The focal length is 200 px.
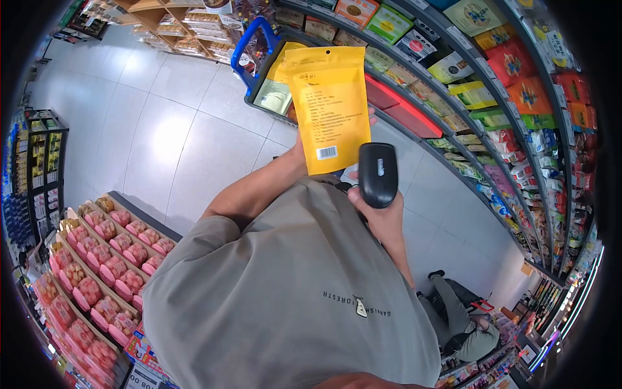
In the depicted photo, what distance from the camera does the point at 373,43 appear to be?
2.055 feet

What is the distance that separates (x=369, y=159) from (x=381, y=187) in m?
0.047

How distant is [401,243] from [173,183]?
157.3 centimetres

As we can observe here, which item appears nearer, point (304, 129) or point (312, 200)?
point (304, 129)

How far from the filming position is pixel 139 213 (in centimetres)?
130.3

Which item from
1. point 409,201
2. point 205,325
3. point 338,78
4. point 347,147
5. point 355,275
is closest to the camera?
point 205,325

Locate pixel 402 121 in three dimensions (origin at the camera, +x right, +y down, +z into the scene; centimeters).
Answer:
(69.5, -52.2, 123.2)

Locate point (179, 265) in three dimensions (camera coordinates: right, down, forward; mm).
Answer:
(-135, 75, 171)

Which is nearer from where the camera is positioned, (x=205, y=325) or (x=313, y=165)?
(x=205, y=325)

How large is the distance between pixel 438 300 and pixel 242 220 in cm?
228.9

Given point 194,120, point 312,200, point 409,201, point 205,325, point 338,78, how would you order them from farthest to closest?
point 409,201
point 194,120
point 312,200
point 338,78
point 205,325

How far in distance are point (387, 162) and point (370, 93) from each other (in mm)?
1028

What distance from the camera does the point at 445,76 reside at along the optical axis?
0.562m

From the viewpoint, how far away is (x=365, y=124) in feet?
1.150

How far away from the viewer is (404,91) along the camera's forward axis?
882 mm

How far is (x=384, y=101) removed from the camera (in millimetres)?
1105

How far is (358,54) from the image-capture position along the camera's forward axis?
28.0cm

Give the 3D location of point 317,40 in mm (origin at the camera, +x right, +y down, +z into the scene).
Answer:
(60, -755, 753)

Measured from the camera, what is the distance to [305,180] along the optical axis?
0.428 m

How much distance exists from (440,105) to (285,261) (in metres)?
1.111

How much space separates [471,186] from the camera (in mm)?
1443

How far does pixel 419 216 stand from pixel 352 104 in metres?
1.559

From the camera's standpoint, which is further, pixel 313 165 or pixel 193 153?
pixel 193 153
